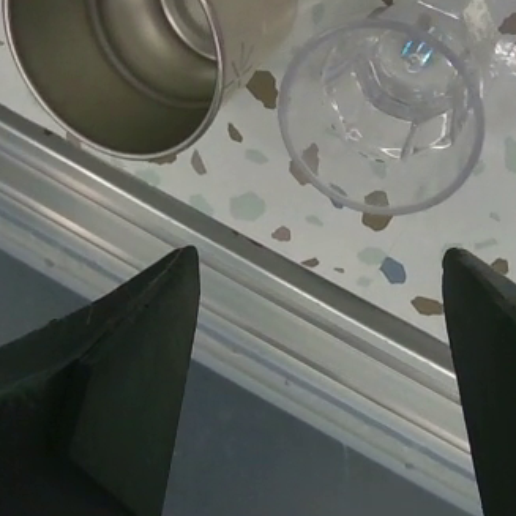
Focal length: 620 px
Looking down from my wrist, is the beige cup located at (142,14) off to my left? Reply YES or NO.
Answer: YES.
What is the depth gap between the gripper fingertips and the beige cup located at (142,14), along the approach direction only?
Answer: About 13.6 centimeters.
